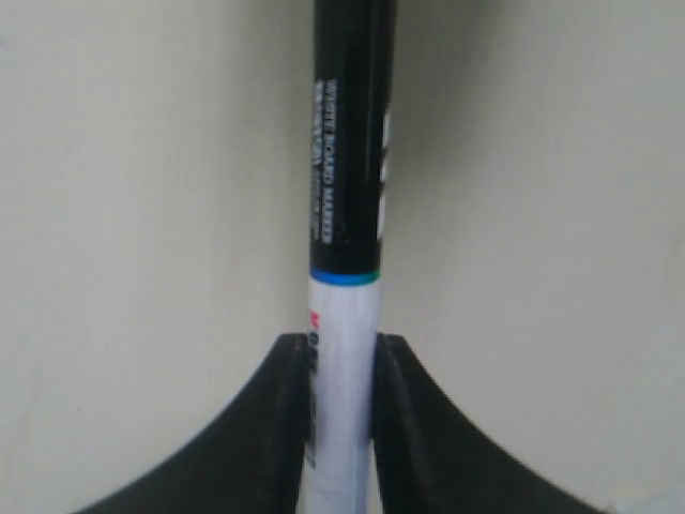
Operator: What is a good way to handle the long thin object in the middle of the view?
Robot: Keep a firm but gentle grip on its barrel so it doesn't slip or twist.
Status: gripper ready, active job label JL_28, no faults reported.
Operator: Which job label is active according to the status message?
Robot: The active job label is JL_28.
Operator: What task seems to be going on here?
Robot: Gripping a whiteboard marker
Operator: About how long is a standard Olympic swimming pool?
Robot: An Olympic swimming pool is 50 metres long.
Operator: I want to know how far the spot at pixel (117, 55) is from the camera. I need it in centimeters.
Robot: about 12.1cm
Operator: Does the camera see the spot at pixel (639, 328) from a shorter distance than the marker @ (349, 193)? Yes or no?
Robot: no
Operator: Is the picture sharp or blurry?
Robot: The picture is rather soft and blurry, though some of the larger printed letters can still be read.
